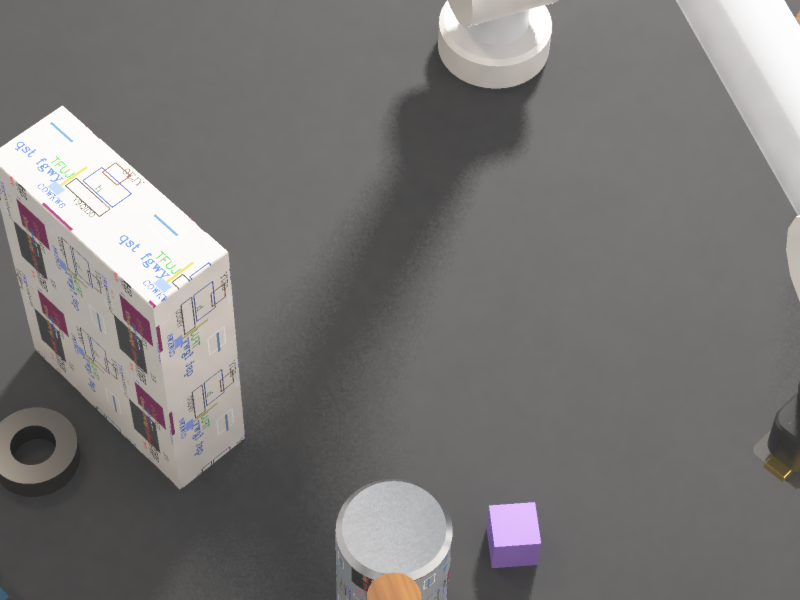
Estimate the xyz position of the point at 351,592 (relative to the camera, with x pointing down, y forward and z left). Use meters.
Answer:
(0.187, 1.261, 0.031)

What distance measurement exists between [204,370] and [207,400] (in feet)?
0.122

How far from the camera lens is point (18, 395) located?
1420 mm

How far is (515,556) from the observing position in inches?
52.68

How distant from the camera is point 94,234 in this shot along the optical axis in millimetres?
1220

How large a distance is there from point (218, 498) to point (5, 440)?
6.07 inches

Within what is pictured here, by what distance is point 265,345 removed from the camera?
4.751 ft

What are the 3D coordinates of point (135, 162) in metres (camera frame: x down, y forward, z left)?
(-0.108, 1.541, 0.207)

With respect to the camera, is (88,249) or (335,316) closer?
(88,249)

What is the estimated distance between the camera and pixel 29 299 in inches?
54.14

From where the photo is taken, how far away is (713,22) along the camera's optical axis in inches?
44.48

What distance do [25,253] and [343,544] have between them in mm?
295

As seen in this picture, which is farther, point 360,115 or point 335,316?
point 360,115

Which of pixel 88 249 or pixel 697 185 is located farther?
pixel 697 185

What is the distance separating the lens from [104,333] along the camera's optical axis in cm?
129.3

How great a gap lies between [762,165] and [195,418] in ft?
1.687

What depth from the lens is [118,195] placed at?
1238 millimetres
